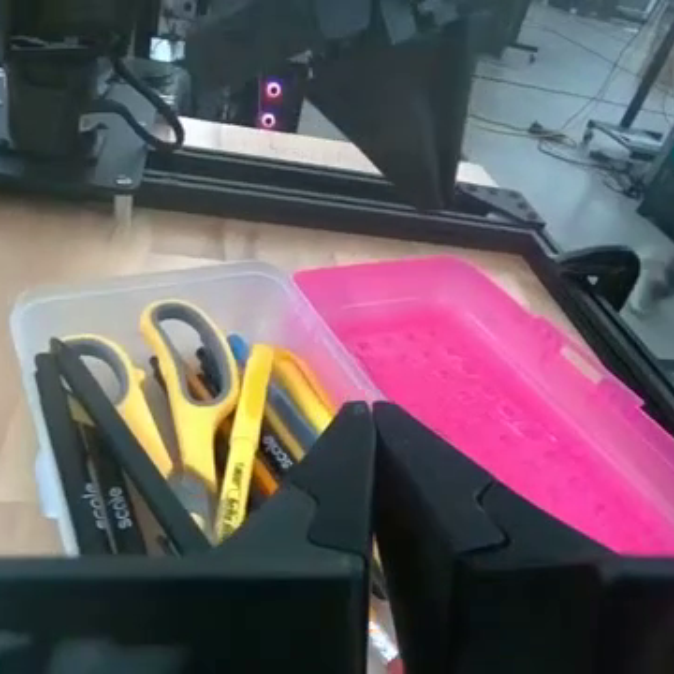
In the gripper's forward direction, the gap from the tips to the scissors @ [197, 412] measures 127 mm.
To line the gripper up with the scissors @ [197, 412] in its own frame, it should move 60 mm to the left and 63 mm down.
